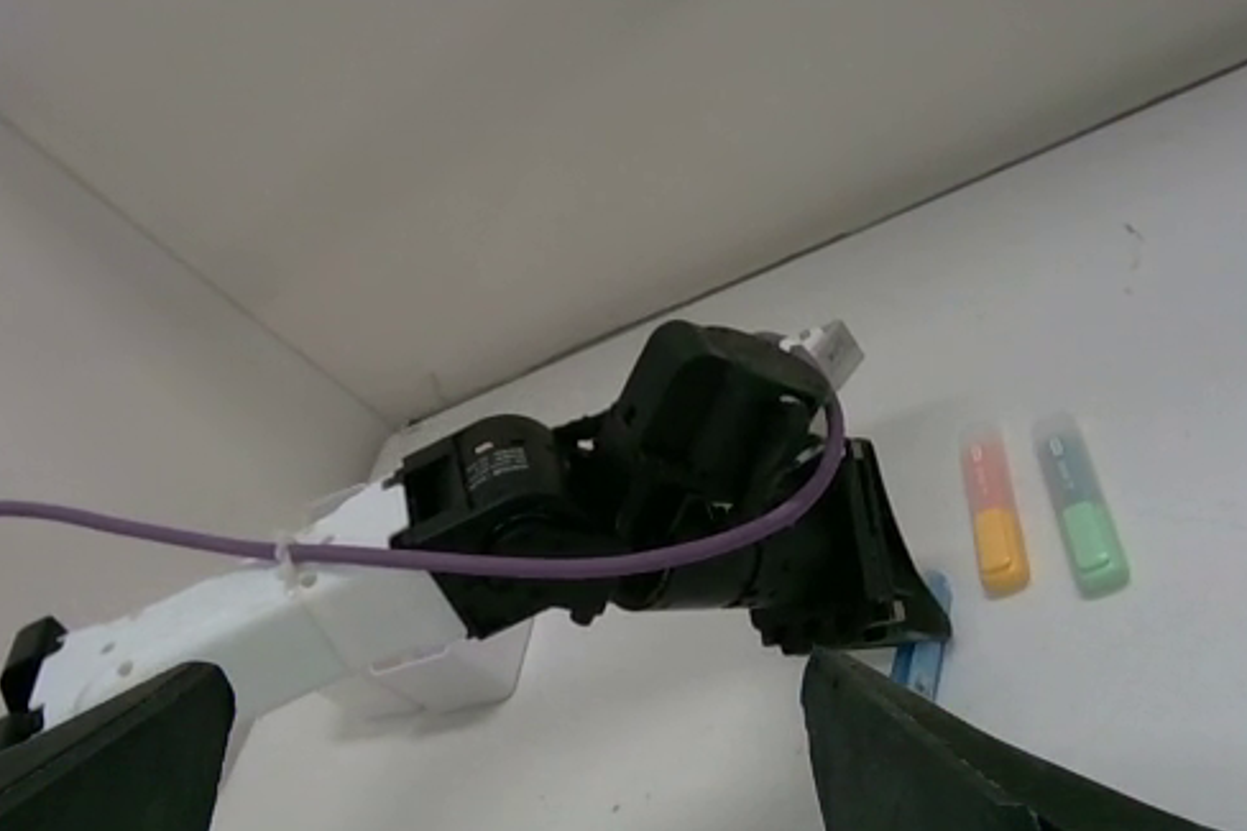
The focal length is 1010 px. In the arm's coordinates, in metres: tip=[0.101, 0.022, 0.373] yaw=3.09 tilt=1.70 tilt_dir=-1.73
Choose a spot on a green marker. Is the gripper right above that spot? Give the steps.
Green marker: at (1097, 558)
Going straight down, the gripper lands: below the picture
Offset right in the picture ≈ 0.069 m
Offset up in the picture ≈ 0.263 m
Picture right, in the arm's axes = (cos(yaw), sin(yaw)) = (cos(3.09), sin(3.09)) = (-0.999, 0.052)
Picture up, in the arm's axes = (-sin(yaw), cos(yaw)) = (-0.052, -0.999)
Move = offset right · picture right + offset up · picture up = 0.069 · (-0.999, 0.052) + 0.263 · (-0.052, -0.999) = (-0.083, -0.259) m
Target = tip + move = (0.101, 0.022) + (-0.083, -0.259) = (0.018, -0.237) m
Length of the move = √((-0.083)² + (-0.259)²) = 0.272 m
Lined up (within 0.02 m)? 0.272 ≥ 0.02, so no
